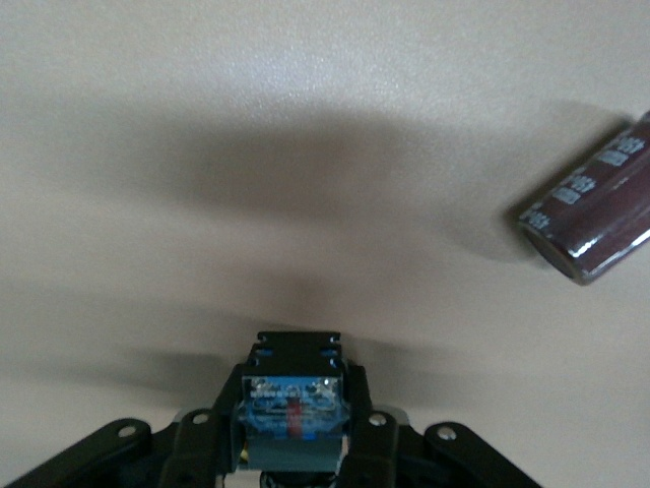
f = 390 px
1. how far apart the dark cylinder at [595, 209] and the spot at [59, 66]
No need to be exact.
Looks like 0.17 m.
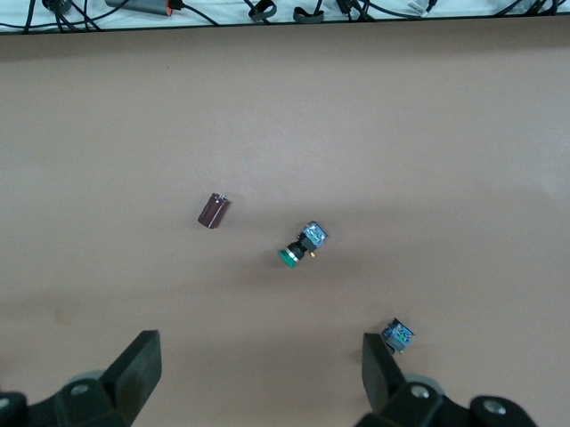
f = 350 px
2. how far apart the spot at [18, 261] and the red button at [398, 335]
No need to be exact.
Looks like 0.64 m.
